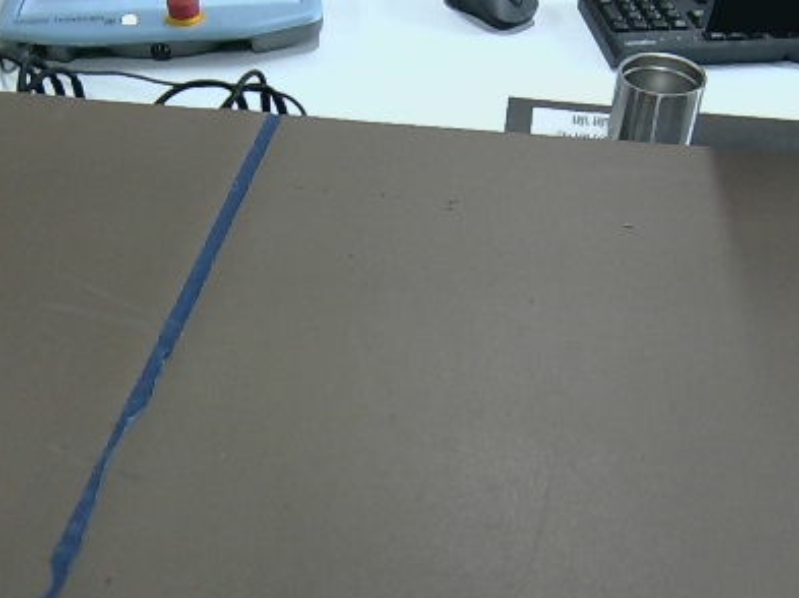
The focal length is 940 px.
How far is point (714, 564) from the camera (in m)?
0.37
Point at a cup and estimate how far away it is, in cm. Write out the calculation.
Pixel: (657, 86)
Edge pixels: (615, 92), (697, 105)
Apparent size = √((697 − 615)² + (105 − 92)²) = 83 px
Real size ≈ 5.2 cm
Depth = focal length × real size ÷ apparent size = 940 × 5.2 ÷ 83 = 58.9 cm
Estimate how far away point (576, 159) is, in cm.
56.6
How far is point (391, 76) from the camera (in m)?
0.84
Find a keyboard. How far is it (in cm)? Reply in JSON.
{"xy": [631, 21], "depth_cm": 88.1}
